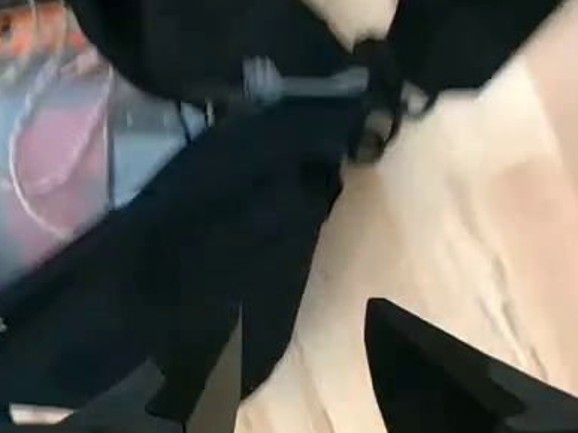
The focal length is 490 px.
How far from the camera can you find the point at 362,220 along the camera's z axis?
0.975 ft

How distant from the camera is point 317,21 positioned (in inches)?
10.39

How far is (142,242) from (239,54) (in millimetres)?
107

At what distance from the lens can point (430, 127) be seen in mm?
274

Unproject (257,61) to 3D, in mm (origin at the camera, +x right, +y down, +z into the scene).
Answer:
(-16, -78, 247)

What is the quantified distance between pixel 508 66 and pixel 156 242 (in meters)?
0.198

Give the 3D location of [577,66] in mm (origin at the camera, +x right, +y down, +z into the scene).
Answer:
(137, -71, 242)

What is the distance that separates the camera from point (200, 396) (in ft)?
0.205

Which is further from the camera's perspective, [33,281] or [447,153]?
[447,153]

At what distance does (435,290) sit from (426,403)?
0.217 metres

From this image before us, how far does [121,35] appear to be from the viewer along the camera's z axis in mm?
238

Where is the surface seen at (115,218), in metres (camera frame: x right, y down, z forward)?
(-0.085, 0.001, 0.231)

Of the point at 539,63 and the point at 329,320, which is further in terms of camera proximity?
the point at 329,320

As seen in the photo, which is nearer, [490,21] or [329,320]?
[490,21]

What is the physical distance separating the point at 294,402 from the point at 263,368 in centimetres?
7.2

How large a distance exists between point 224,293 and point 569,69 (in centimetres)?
20.3

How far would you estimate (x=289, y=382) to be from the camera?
0.334 m

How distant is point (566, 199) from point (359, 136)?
0.352ft

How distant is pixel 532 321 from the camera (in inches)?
10.40

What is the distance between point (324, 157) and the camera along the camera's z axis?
0.251m

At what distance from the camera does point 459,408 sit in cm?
6.7
